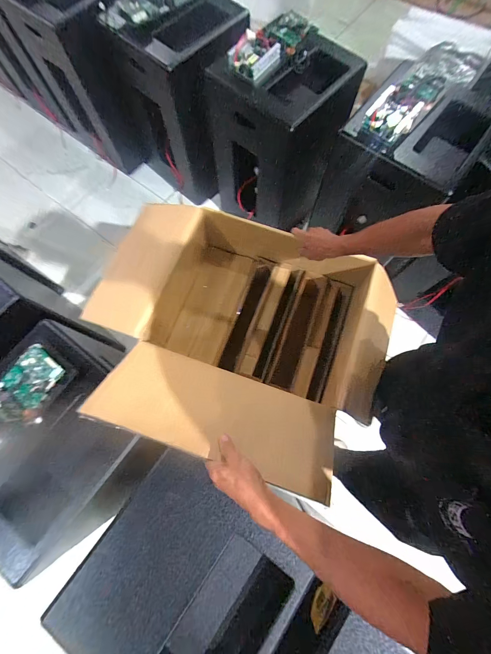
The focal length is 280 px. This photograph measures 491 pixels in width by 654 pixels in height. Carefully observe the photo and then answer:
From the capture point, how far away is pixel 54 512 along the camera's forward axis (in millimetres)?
619

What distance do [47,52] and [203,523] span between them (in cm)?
183.4

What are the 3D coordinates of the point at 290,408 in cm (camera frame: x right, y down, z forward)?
(9.3, 17.1, 58.3)

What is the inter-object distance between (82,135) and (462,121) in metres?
1.926

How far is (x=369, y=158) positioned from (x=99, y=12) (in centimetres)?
107.7

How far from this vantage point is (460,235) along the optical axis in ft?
3.605

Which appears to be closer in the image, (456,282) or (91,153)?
(456,282)

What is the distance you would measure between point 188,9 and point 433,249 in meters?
1.347

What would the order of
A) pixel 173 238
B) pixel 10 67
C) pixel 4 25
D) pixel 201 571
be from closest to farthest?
pixel 201 571, pixel 173 238, pixel 4 25, pixel 10 67

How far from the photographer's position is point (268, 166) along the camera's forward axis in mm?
1296

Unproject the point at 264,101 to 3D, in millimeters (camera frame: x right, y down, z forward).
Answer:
(69, -803, 994)

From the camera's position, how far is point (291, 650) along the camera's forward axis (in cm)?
53.6

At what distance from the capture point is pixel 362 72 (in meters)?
1.014

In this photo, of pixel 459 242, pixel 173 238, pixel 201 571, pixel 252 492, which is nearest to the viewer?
pixel 252 492

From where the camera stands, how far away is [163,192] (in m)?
1.662

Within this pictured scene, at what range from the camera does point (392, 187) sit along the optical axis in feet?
3.366

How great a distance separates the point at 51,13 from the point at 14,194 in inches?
38.27

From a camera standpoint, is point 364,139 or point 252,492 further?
point 364,139

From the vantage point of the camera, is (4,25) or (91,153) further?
(91,153)

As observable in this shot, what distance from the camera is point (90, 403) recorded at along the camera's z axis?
501 mm

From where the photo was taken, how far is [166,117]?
118.7 centimetres

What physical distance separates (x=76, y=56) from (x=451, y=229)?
1619mm

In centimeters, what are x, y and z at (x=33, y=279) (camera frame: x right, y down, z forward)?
(-87.0, -19.6, 114.6)
